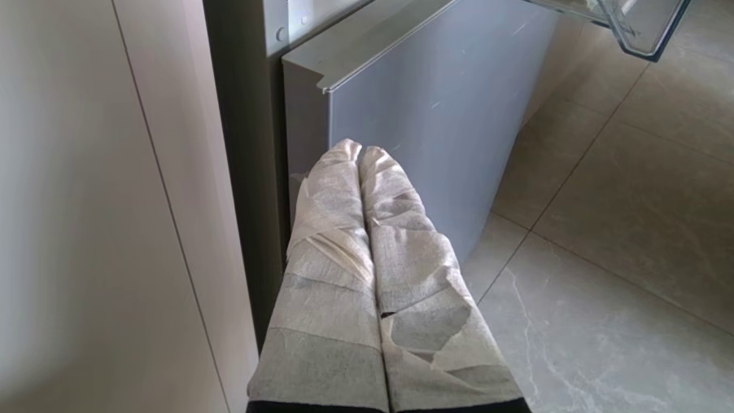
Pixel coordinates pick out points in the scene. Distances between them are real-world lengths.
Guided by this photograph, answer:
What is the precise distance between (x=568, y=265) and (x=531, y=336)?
0.23 m

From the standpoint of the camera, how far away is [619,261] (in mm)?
1335

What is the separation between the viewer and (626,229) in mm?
1402

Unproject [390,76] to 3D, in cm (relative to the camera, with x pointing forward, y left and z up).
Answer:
(45.4, -1.8, 11.0)

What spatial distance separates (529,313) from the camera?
1.23 meters

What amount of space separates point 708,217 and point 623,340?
0.47m

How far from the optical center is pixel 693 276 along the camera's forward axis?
4.333 feet

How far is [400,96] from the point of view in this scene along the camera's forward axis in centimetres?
49.1

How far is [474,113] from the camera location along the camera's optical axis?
73.6 centimetres

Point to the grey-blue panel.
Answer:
[440,105]

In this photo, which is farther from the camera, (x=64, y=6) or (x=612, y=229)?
(x=612, y=229)

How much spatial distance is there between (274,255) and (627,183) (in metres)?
1.23

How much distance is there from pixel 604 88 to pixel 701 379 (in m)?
0.95

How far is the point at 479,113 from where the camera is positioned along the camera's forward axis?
2.500ft

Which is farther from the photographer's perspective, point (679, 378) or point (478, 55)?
point (679, 378)

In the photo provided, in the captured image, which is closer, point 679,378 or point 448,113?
point 448,113

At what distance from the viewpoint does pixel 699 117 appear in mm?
1699

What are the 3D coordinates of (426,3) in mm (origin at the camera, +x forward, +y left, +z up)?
(481, -52, 182)
